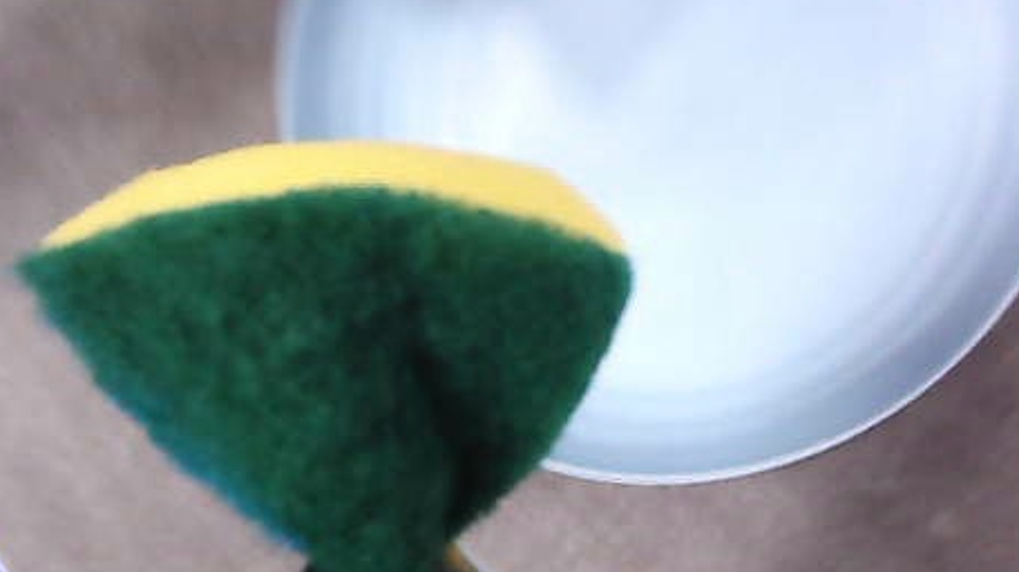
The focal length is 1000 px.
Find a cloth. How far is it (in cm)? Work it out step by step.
Position in the image: (329, 367)
Edge pixels: (194, 163), (533, 468)
Apparent size = √((533 − 194)² + (468 − 163)²) = 456 px
Actual size ≈ 4.6 cm
Depth = focal length × actual size / apparent size = 1000 × 4.6 / 456 = 10.1 cm
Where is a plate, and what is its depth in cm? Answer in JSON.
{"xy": [776, 119], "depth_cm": 29.3}
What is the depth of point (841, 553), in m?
0.267
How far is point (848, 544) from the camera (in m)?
0.267
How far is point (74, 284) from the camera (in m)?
0.095
